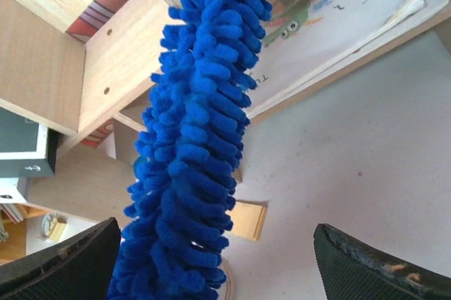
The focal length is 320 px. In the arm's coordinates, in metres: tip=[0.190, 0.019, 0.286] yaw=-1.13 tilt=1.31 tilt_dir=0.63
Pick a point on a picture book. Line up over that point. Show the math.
Picture book: pixel (325, 29)
Spot straight below the gripper: (363, 281)
Error right in the image: about 0.031 m, after correcting for the viewing angle (in raw pixels, the point is left of the landing spot)
Error up in the image: about 0.237 m
Image right, in the arm's axes = (cos(yaw), sin(yaw)) = (cos(-1.13), sin(-1.13)) = (0.427, -0.904)
Image up, in the arm's axes = (-sin(yaw), cos(yaw)) = (0.904, 0.427)
Move = error right * image right + error up * image up = 0.031 * (0.427, -0.904) + 0.237 * (0.904, 0.427) = (0.227, 0.073) m
Target = tip + move = (0.190, 0.019) + (0.227, 0.073) = (0.417, 0.092) m
Distance to move = sqrt(0.227^2 + 0.073^2) = 0.238 m
Lined up before the move (within 0.02 m)? 0.238 >= 0.02, so no
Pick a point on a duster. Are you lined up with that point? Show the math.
Duster: pixel (189, 197)
Spot straight below the gripper: (363, 281)
Error right in the image: about -0.018 m
Error up in the image: about 0.020 m
Image right, in the arm's axes = (cos(yaw), sin(yaw)) = (cos(-1.13), sin(-1.13)) = (0.427, -0.904)
Image up, in the arm's axes = (-sin(yaw), cos(yaw)) = (0.904, 0.427)
Move = error right * image right + error up * image up = -0.018 * (0.427, -0.904) + 0.020 * (0.904, 0.427) = (0.010, 0.025) m
Target = tip + move = (0.190, 0.019) + (0.010, 0.025) = (0.200, 0.044) m
Distance to move = sqrt(0.010^2 + 0.025^2) = 0.027 m
Lined up (within 0.02 m)? 0.027 >= 0.02, so no
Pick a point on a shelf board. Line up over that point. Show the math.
Shelf board: pixel (117, 69)
Spot straight below the gripper: (363, 281)
Error right in the image: about -0.159 m
Error up in the image: about 0.206 m
Image right, in the arm's axes = (cos(yaw), sin(yaw)) = (cos(-1.13), sin(-1.13)) = (0.427, -0.904)
Image up, in the arm's axes = (-sin(yaw), cos(yaw)) = (0.904, 0.427)
Move = error right * image right + error up * image up = -0.159 * (0.427, -0.904) + 0.206 * (0.904, 0.427) = (0.118, 0.232) m
Target = tip + move = (0.190, 0.019) + (0.118, 0.232) = (0.308, 0.251) m
Distance to move = sqrt(0.118^2 + 0.232^2) = 0.260 m
Lined up before the move (within 0.02 m)? 0.260 >= 0.02, so no
